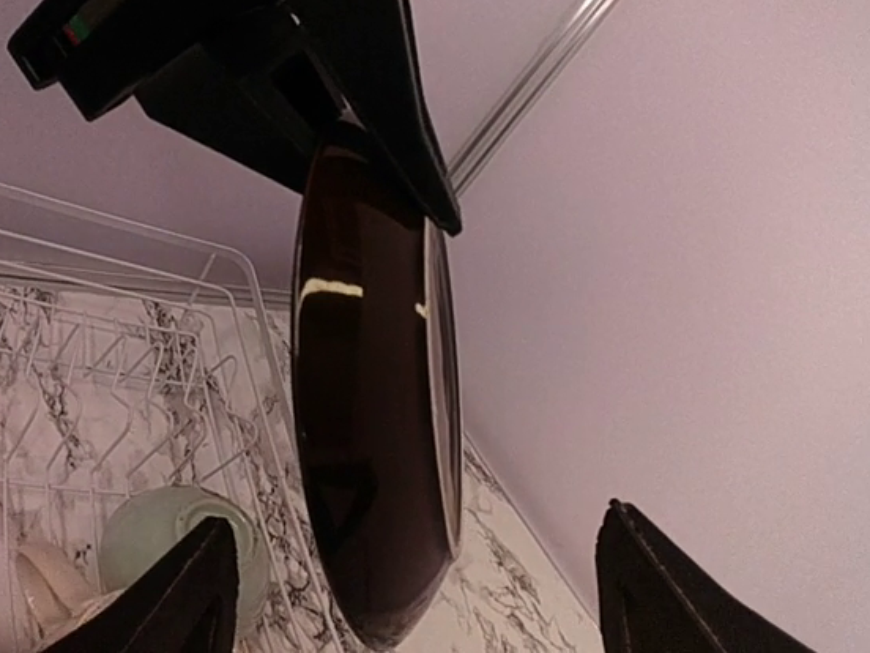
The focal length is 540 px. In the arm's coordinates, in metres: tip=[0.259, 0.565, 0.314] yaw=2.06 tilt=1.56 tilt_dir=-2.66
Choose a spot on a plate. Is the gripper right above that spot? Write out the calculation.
Plate: pixel (372, 432)
Going straight down, the gripper lands at: (400, 555)
Gap right in the picture ≈ -0.017 m
Gap up in the picture ≈ 0.013 m
Picture right, in the arm's axes = (cos(yaw), sin(yaw)) = (cos(2.06), sin(2.06)) = (-0.470, 0.883)
Picture up, in the arm's axes = (-sin(yaw), cos(yaw)) = (-0.883, -0.470)
Move = gap right × picture right + gap up × picture up = -0.017 × (-0.470, 0.883) + 0.013 × (-0.883, -0.470) = (-0.003, -0.021) m
Target = tip + move = (0.259, 0.565) + (-0.003, -0.021) = (0.256, 0.544) m
Length of the move = √((-0.003)² + (-0.021)²) = 0.021 m
Lined up (within 0.02 m)? 0.021 ≥ 0.02, so no
